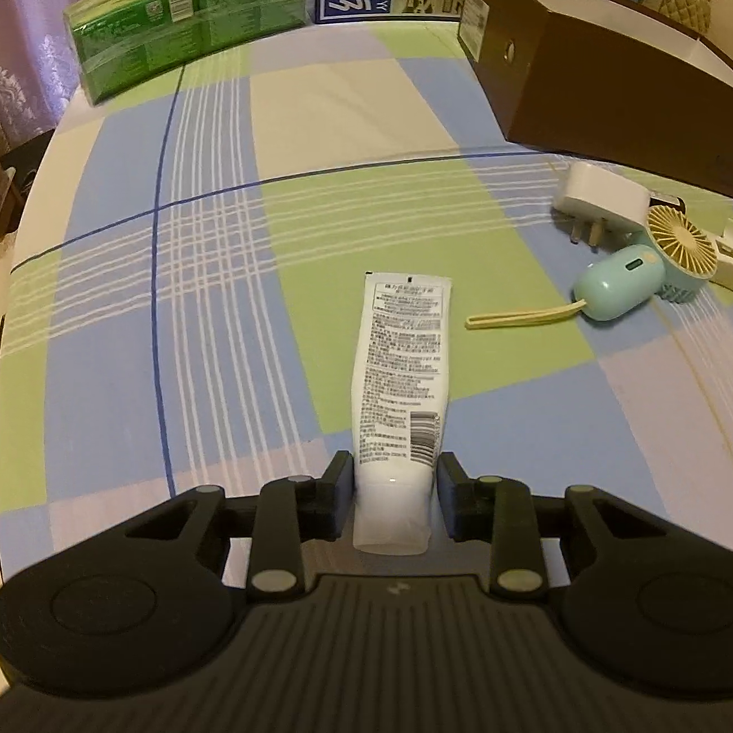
Prompt: Before I do anything, I need to know how wide the white tube seen at (400, 378) is.
Response: 1.4 inches.

Prompt: Is it the white tube seen at (400, 378) or the brown box seen at (606, 80) that's closer to the camera?
Response: The white tube.

Prompt: The white tube seen at (400, 378) is how far from the brown box seen at (606, 80)?
Response: 10.5 inches.

